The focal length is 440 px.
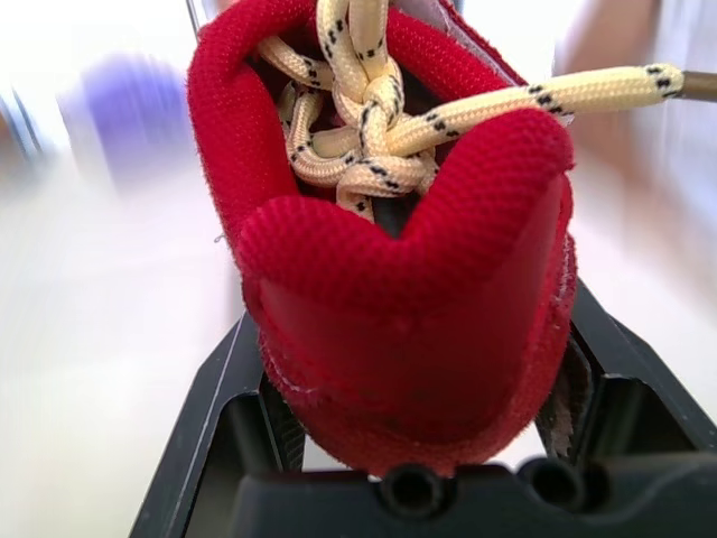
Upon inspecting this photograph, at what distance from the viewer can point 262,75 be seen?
0.224ft

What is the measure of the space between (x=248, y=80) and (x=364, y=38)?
0.70 inches

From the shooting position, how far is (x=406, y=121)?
6.3cm

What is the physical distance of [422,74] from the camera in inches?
2.60

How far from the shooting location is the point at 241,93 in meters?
0.06

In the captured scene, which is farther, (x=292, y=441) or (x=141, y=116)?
(x=141, y=116)

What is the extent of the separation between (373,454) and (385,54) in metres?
0.06

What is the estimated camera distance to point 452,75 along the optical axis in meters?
0.06

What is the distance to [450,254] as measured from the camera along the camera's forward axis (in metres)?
0.06

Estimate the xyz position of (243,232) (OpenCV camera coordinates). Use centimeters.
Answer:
(-1.5, -0.5, 5.5)

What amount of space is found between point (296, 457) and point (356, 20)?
6.7cm

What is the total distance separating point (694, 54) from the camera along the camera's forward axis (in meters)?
0.46

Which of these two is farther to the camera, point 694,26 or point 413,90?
point 694,26

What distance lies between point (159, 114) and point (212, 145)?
40.3 centimetres

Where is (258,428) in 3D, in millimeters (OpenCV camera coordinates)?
(-15, 24, 66)

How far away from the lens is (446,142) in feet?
0.20

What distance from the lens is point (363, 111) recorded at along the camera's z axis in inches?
2.56

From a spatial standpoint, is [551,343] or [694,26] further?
[694,26]

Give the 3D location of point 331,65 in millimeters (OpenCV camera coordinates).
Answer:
(-4, -31, 66)

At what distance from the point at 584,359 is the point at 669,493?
19 mm

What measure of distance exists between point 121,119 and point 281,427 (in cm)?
41.5
